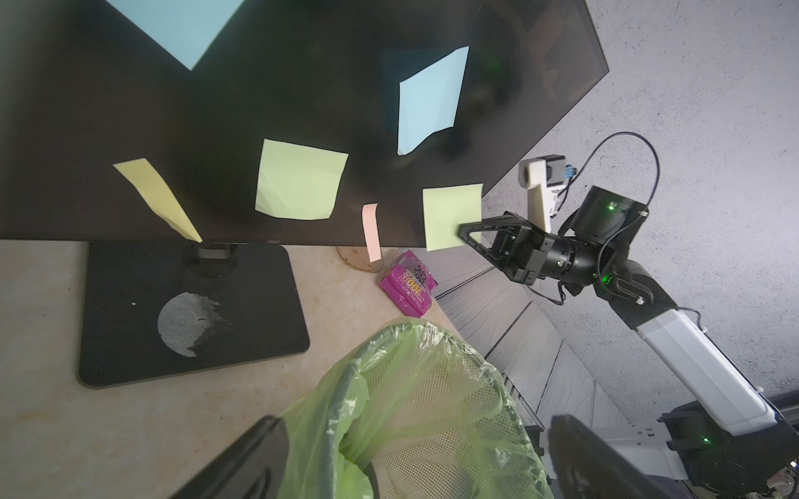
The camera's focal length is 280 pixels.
[request] The pale yellow-green paper sticky note located at 137,170 is the target. How far do I shift sideways and vertically to align?
A) 19cm left, 5cm down B) 19cm right, 5cm up C) 19cm left, 5cm up D) 19cm right, 5cm down
[reply] C
[request] How far would my fingertips travel in a straight line to get to the pink sticky note located at 370,208?
A) 29cm B) 13cm
[reply] A
[request] Suppose you drive the end effector forward by 20cm. Would you still come up short of the pale yellow-green paper sticky note located at 137,170?
A) Yes B) No
[reply] B
